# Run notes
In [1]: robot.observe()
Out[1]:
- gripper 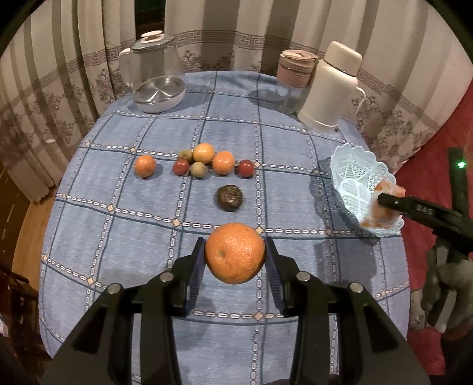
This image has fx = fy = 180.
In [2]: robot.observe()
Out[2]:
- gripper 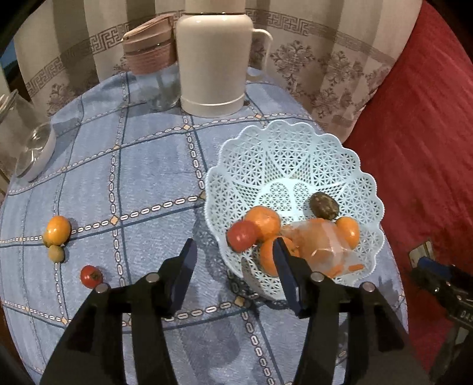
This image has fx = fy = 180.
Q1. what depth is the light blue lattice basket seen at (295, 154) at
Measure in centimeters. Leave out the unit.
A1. 24.0

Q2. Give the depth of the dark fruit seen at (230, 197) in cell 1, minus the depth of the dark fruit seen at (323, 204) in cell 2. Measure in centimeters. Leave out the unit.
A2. 7.6

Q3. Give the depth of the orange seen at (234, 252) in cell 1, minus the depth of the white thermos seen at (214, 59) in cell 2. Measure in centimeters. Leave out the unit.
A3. -10.3

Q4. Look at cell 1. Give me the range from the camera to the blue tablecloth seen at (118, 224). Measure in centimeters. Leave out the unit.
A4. 24.8

